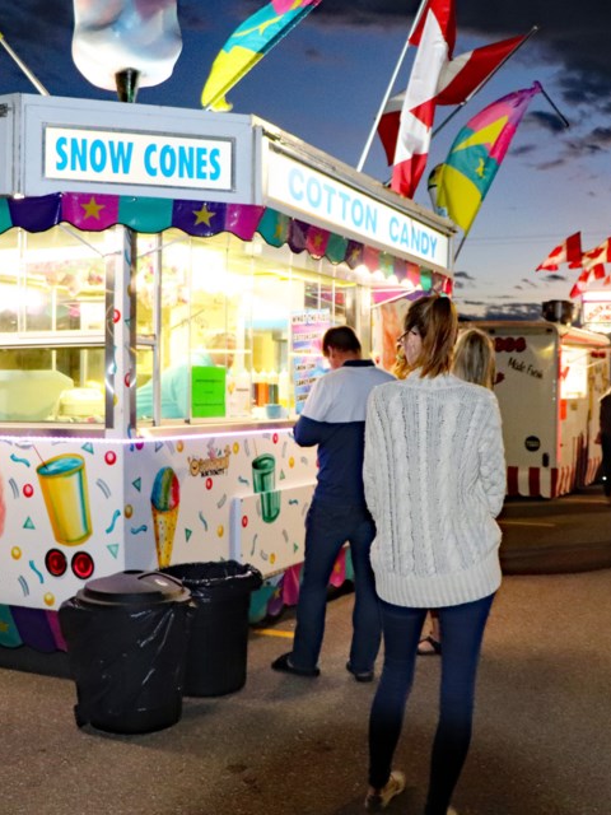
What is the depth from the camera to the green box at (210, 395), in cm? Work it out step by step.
Edge pixels: (208, 365), (208, 418)
Actual size across the line of sight ≈ 36.8 cm
Size in pixels = 418 - 365 = 53 px
Focal length ≈ 990 px
Depth = focal length · actual size / size in pixels = 990 · 36.8 / 53 = 687.4 cm
